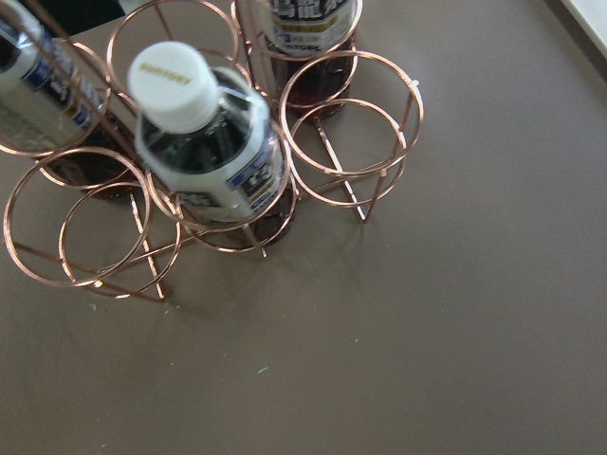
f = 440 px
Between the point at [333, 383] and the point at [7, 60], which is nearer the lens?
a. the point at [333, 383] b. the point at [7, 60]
b.
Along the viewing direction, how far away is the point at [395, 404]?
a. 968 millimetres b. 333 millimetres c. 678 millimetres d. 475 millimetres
b.
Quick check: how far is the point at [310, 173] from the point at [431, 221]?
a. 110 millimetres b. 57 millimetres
a.
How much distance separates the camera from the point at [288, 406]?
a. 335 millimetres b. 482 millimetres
a.
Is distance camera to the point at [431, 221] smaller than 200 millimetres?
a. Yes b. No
b.
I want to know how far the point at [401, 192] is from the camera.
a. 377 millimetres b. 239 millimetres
a.
